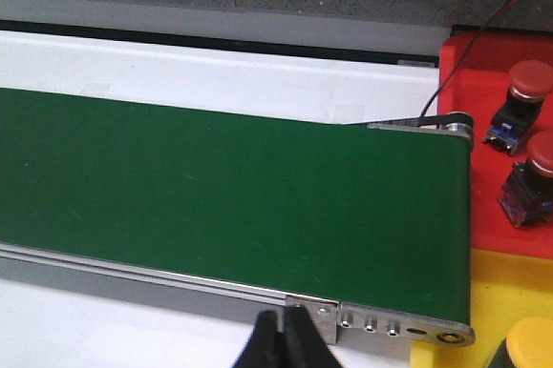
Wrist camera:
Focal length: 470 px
Question: How far off is the red button at (535, 78) from the fingertips in each gripper direction in centimeters?
Answer: 20 centimetres right, 4 centimetres up and 29 centimetres forward in the hand's frame.

Question: Align with the yellow cap at (543, 350): left or right?
Answer: Looks like right.

Question: how far left right up down to get on the red tray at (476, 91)
Use centimeters.
Answer: 19 centimetres right and 2 centimetres up should do it.

